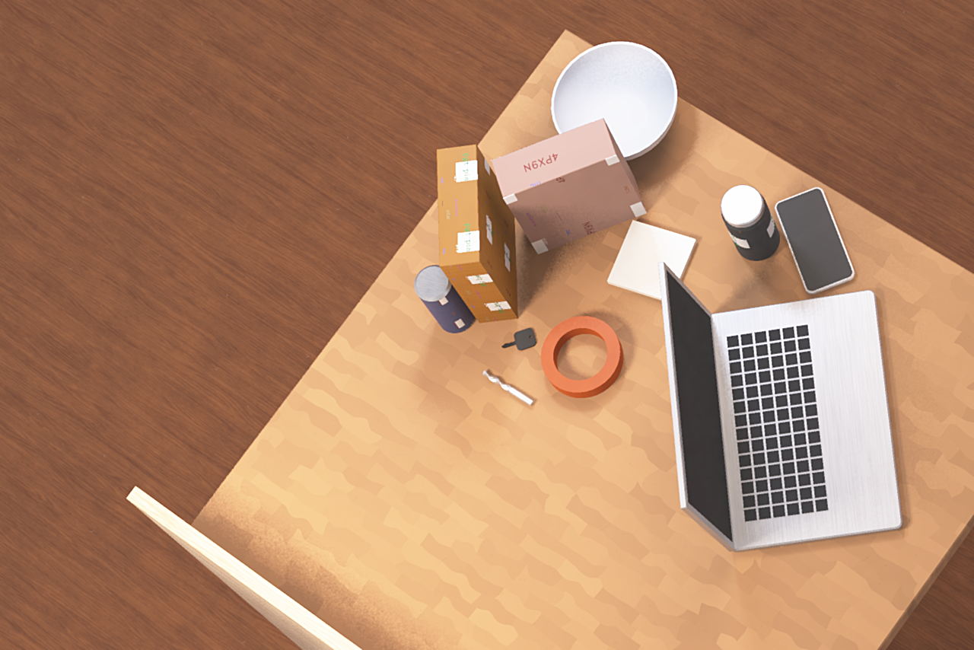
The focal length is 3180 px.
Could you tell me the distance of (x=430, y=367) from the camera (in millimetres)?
4396

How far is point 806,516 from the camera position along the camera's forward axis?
4.175 metres

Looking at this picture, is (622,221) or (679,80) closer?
(622,221)

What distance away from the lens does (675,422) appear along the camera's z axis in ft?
13.279

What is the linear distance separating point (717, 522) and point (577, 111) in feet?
2.196

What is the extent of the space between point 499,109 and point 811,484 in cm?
139.0

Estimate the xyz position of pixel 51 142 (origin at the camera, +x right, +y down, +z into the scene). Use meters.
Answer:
(-0.765, -0.320, 5.581)

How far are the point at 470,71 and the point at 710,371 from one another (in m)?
1.324

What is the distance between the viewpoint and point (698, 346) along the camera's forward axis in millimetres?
4211

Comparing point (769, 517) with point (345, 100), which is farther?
point (345, 100)

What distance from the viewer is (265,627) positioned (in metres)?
5.161

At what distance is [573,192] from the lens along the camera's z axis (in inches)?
168.35

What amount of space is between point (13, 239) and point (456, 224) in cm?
152.8

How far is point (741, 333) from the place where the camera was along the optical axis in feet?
14.067

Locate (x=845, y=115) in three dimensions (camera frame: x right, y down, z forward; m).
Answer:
(0.590, -0.345, 5.226)

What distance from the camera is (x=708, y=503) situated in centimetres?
410.5
